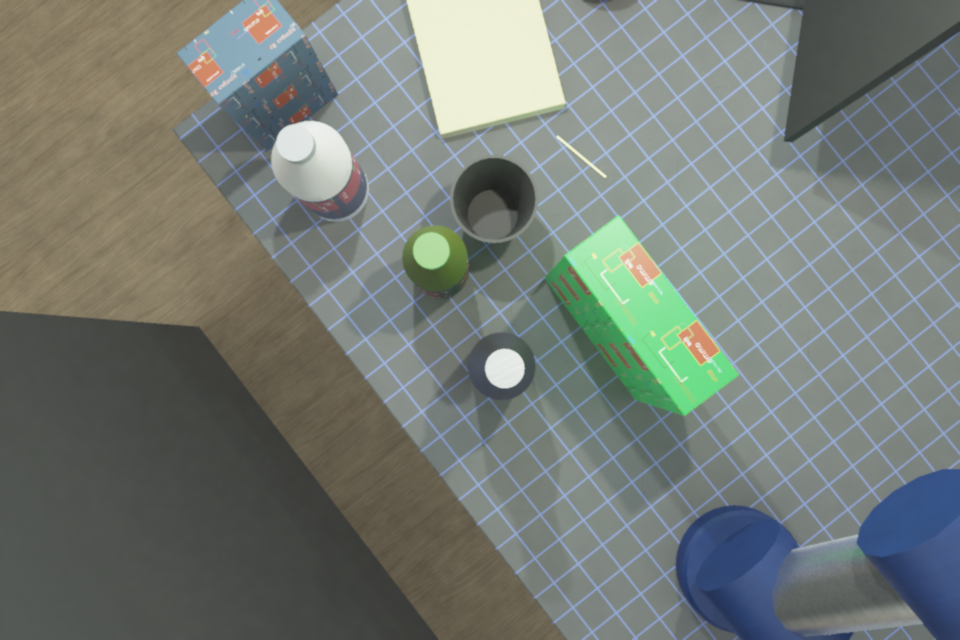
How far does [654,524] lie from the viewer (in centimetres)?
87.8

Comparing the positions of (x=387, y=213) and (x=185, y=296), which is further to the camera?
(x=185, y=296)

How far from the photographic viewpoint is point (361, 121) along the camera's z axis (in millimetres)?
892

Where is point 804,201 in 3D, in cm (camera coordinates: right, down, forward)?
(34.2, -12.5, 89.0)

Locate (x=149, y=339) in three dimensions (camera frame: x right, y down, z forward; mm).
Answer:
(-559, 33, 1429)

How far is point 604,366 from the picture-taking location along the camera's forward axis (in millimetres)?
884

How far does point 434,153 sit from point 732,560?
1.627ft

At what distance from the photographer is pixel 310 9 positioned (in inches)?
69.93

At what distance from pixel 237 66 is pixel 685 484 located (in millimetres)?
594

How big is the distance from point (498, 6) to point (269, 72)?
26.9 centimetres

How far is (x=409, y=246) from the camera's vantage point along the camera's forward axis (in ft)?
2.445

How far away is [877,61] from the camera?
611 mm

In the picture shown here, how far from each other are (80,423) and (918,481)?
2.917ft

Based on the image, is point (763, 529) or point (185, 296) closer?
point (763, 529)

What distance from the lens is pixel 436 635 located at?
173.2 cm

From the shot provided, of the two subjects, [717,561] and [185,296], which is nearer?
[717,561]

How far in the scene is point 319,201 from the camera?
0.770 metres

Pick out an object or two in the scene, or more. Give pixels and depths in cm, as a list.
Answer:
- box [639, 321]: 67.3 cm
- cup [494, 198]: 88.5 cm
